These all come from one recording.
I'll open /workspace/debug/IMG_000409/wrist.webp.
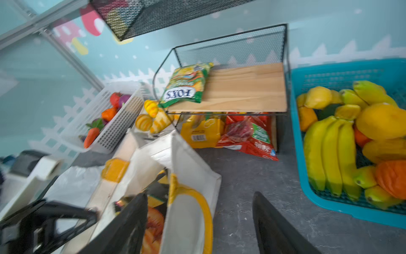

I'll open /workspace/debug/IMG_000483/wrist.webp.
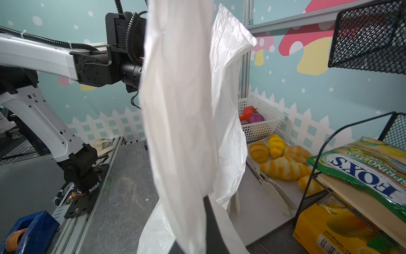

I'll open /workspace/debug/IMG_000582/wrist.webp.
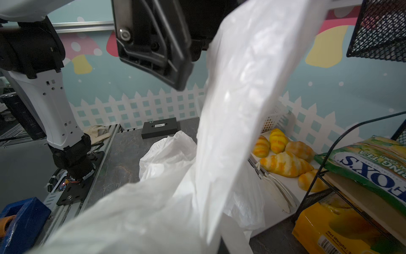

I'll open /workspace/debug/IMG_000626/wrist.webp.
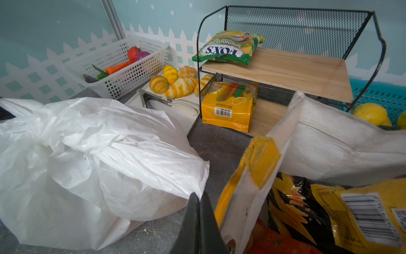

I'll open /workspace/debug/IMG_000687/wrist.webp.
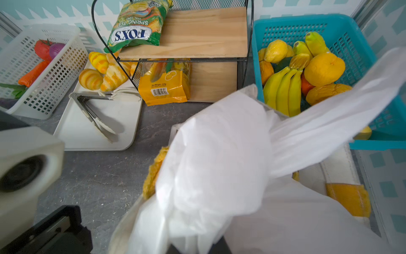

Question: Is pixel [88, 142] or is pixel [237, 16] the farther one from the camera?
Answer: Pixel [88, 142]

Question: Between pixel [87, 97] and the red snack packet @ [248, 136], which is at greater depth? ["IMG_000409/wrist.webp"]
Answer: Pixel [87, 97]

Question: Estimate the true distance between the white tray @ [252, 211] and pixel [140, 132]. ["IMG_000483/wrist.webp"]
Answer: 25.8 inches

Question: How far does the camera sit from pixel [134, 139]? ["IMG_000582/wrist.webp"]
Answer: 25.3 inches

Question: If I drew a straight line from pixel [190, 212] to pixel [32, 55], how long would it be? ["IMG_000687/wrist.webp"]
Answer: 34.3 inches

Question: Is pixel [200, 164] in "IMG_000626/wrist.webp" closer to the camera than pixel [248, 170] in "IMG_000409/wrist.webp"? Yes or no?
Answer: Yes

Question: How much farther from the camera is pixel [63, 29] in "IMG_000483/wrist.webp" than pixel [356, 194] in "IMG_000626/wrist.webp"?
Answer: 16.5 inches

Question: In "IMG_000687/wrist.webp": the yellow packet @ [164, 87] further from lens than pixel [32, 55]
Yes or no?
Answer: No

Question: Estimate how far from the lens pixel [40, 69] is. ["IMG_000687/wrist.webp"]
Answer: 22.3 inches

